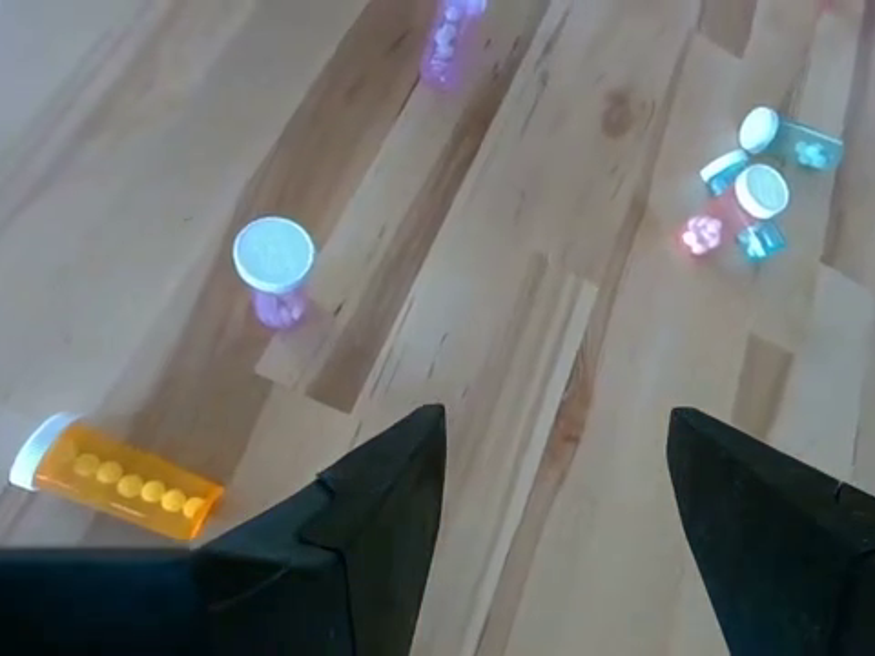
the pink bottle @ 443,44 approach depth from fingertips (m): 0.257
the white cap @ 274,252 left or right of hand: left
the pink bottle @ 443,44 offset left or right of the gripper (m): left: 0.049
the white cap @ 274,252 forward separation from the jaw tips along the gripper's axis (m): 0.103
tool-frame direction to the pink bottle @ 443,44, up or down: up
